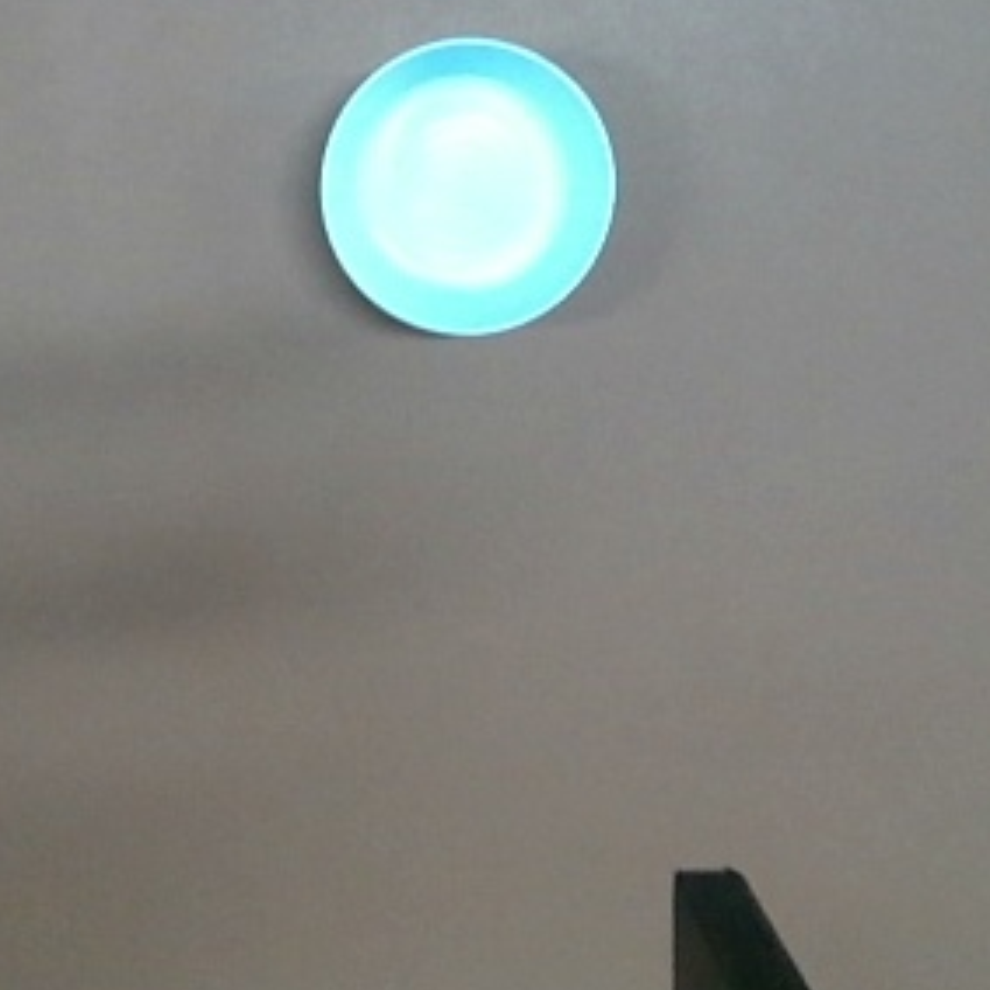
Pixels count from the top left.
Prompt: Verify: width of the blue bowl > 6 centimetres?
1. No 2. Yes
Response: 2

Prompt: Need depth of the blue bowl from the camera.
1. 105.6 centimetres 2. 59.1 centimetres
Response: 2

